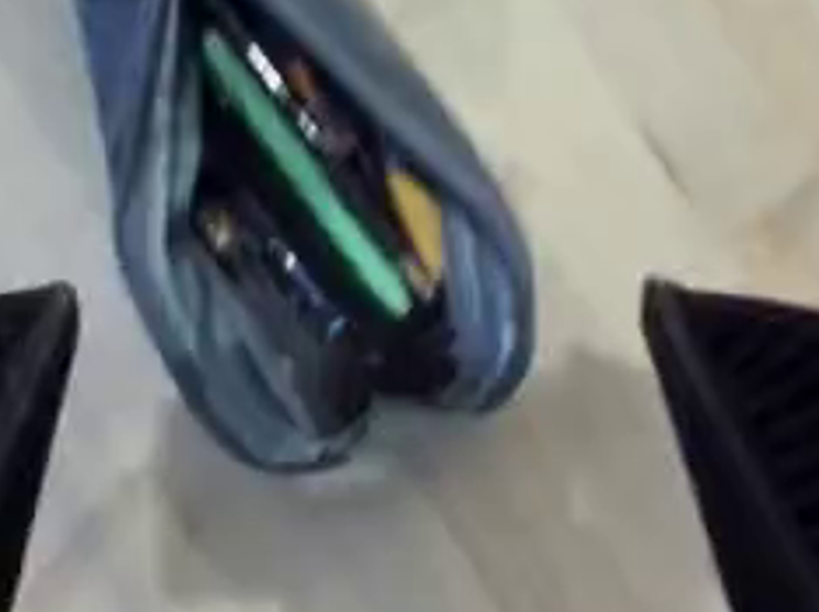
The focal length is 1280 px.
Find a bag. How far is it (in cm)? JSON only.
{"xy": [309, 323], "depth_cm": 41.8}
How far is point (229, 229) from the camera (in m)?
0.421
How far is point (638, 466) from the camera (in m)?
0.446
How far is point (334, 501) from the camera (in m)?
0.445
